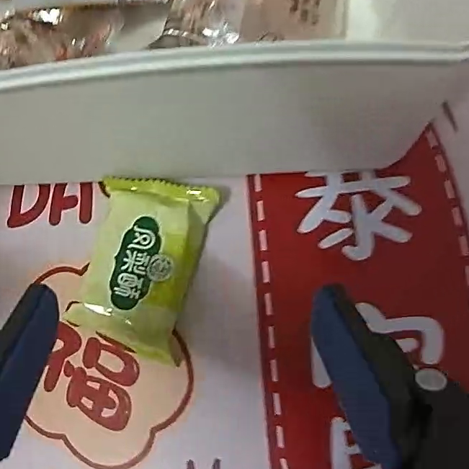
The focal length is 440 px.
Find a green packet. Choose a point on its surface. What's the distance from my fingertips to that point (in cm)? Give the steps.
Where the fingertips would meet: at (188, 295), depth ≈ 12.9 cm
Green packet: at (132, 290), depth ≈ 16.1 cm
Ahead = object depth - fingertip depth = 16.1 - 12.9 = 3.2 cm
Right of the fingertips ≈ -2.0 cm
Down from the fingertips ≈ 0.7 cm
Total distance = sqrt(ahead^2 + right^2 + down^2) = sqrt(3.2^2 + (-2.0)^2 + 0.7^2) = 3.8 cm
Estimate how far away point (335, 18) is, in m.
0.180
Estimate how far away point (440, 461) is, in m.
0.051
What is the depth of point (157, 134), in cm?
15.4
